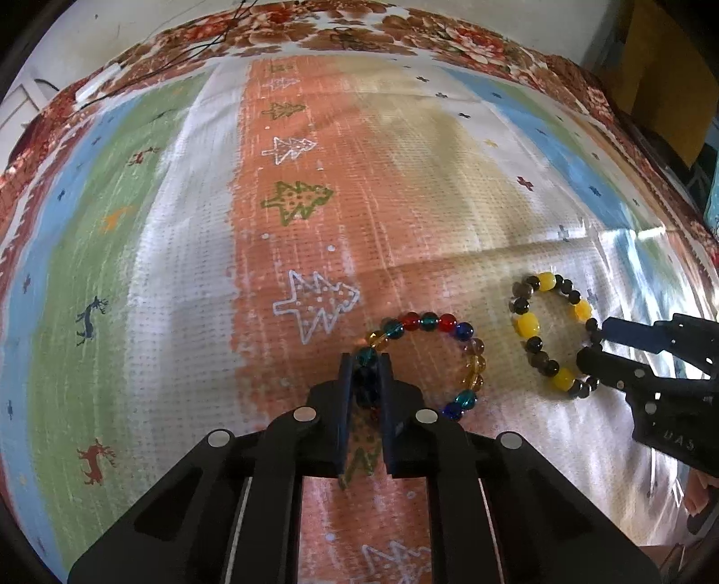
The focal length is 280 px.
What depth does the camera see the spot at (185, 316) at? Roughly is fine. Maybe 12 centimeters.
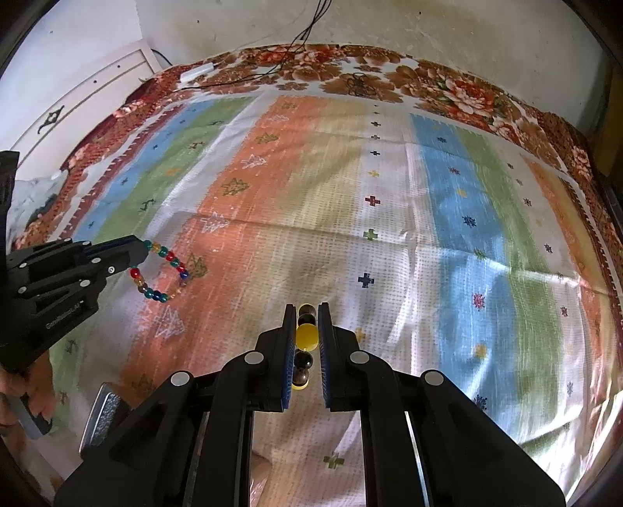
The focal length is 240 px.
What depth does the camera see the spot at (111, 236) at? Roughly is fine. Maybe 28 centimeters.
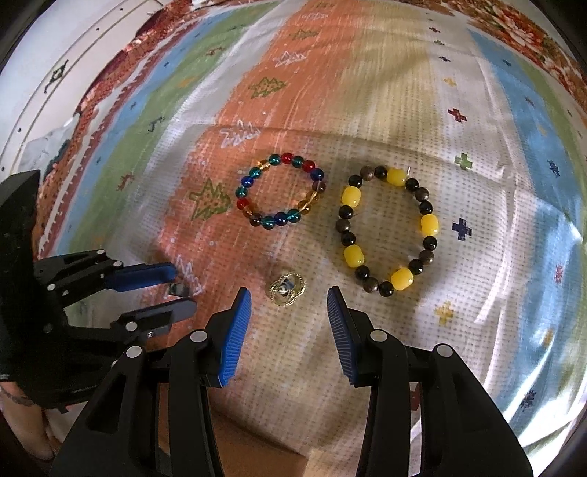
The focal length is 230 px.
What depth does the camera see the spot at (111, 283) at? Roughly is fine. Maybe 12 centimeters.
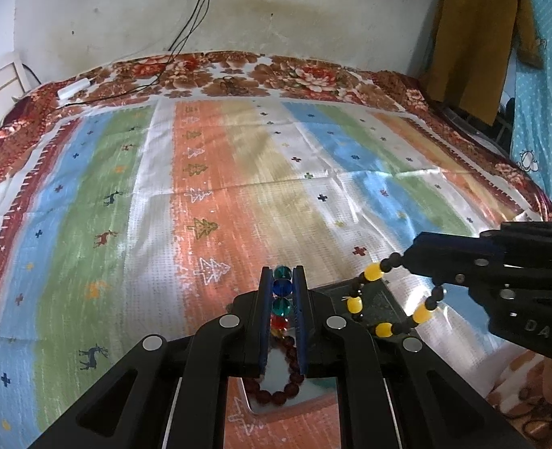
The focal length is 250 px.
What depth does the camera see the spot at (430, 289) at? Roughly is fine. Maybe 28 centimeters.
